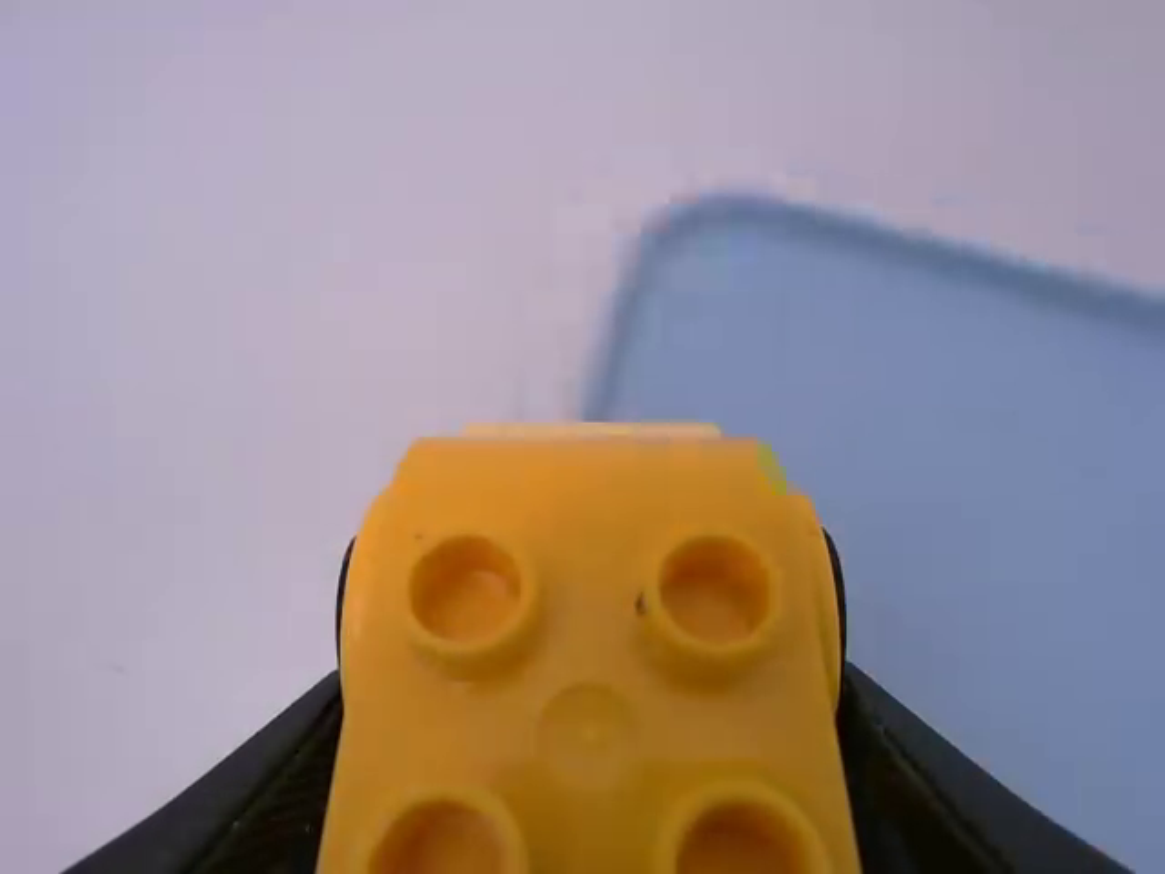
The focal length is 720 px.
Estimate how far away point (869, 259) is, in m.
0.213
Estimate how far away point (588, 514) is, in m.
0.072
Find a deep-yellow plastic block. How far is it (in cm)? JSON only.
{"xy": [592, 650], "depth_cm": 6.5}
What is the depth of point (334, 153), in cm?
22.9
